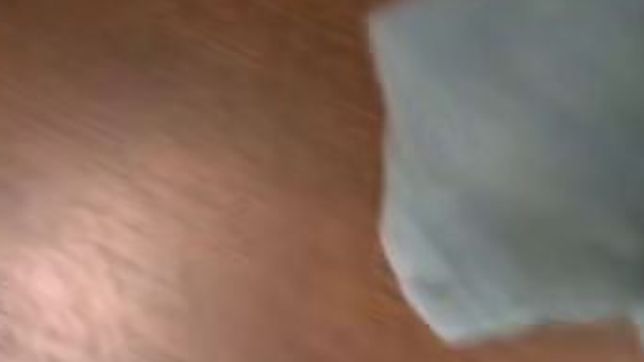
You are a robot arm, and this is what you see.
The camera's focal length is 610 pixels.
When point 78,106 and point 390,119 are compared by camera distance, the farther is point 78,106.
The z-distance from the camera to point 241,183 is 135 millimeters.
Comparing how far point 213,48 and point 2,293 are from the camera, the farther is point 2,293.
